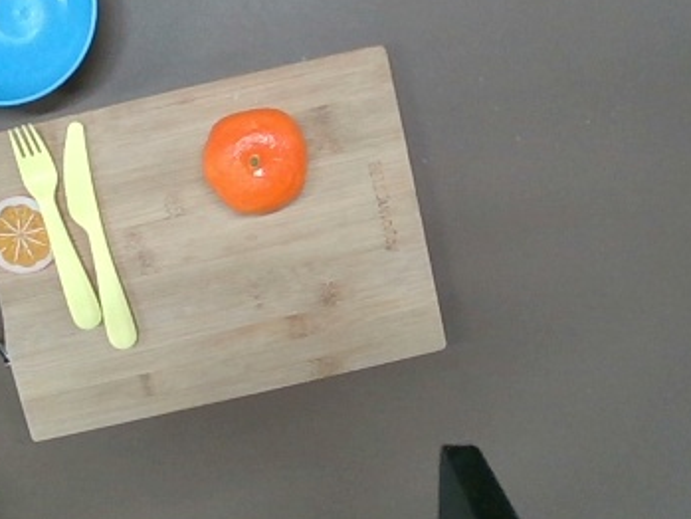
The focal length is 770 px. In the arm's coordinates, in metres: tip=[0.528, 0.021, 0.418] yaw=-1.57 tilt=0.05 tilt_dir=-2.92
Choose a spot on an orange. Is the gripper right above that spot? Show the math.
Orange: pixel (254, 149)
Spot straight below the gripper: (242, 190)
Error right in the picture ~ 0.008 m
Error up in the picture ~ 0.028 m
Picture right, in the arm's axes = (cos(yaw), sin(yaw)) = (cos(-1.57), sin(-1.57)) = (0.001, -1.000)
Picture up, in the arm's axes = (-sin(yaw), cos(yaw)) = (1.000, 0.001)
Move = error right * picture right + error up * picture up = 0.008 * (0.001, -1.000) + 0.028 * (1.000, 0.001) = (0.028, -0.008) m
Goal = tip + move = (0.528, 0.021) + (0.028, -0.008) = (0.556, 0.013) m
Distance to move = sqrt(0.028**2 + (-0.008)**2) = 0.029 m
Lined up (within 0.02 m)? 0.029 >= 0.02, so no
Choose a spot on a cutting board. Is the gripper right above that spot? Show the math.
Cutting board: pixel (307, 292)
Spot straight below the gripper: (242, 190)
Error right in the picture ~ 0.047 m
Error up in the picture ~ -0.086 m
Picture right, in the arm's axes = (cos(yaw), sin(yaw)) = (cos(-1.57), sin(-1.57)) = (0.001, -1.000)
Picture up, in the arm's axes = (-sin(yaw), cos(yaw)) = (1.000, 0.001)
Move = error right * picture right + error up * picture up = 0.047 * (0.001, -1.000) + (-0.086) * (1.000, 0.001) = (-0.086, -0.047) m
Goal = tip + move = (0.528, 0.021) + (-0.086, -0.047) = (0.442, -0.026) m
Distance to move = sqrt((-0.086)**2 + (-0.047)**2) = 0.098 m
Lined up (within 0.02 m)? 0.098 >= 0.02, so no
